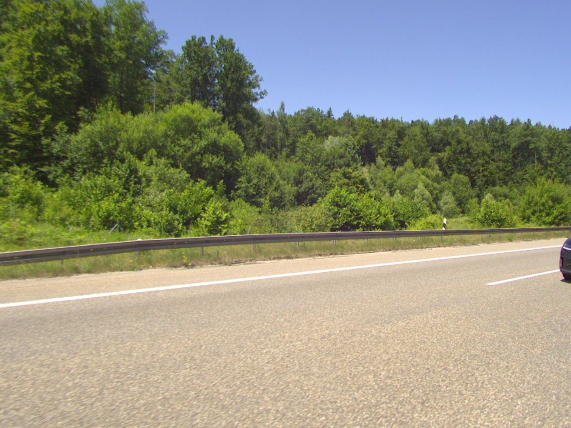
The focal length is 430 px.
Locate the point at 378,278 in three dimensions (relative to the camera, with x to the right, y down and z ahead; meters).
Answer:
(2.21, 1.47, 10.16)

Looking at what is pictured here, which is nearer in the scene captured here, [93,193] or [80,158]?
[93,193]

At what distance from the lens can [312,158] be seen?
191 ft

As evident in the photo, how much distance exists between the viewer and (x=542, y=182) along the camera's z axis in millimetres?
43710

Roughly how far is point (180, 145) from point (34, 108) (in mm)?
12805

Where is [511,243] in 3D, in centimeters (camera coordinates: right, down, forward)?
(1202, 154, 2250)

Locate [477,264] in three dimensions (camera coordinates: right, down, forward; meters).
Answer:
(5.83, 1.49, 12.89)

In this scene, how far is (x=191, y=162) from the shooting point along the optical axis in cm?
4203

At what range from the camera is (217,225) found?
28103 millimetres

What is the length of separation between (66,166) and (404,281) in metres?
37.6

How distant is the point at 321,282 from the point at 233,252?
5.43m

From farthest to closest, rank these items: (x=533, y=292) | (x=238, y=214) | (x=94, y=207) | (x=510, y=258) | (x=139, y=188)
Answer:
(x=238, y=214) → (x=139, y=188) → (x=94, y=207) → (x=510, y=258) → (x=533, y=292)

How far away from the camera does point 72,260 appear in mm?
10974

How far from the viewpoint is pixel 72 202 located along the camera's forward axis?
85.8 feet

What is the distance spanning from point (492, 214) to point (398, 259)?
23.7 m

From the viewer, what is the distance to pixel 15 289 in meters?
8.67

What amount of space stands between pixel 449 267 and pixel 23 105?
3990 centimetres

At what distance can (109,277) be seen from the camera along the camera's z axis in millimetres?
10451

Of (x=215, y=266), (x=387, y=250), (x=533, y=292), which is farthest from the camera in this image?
(x=387, y=250)

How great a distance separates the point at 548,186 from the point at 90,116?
44.7 meters

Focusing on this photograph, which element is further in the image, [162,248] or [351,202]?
[351,202]

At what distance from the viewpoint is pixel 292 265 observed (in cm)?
1259

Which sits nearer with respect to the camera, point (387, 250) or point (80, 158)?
point (387, 250)
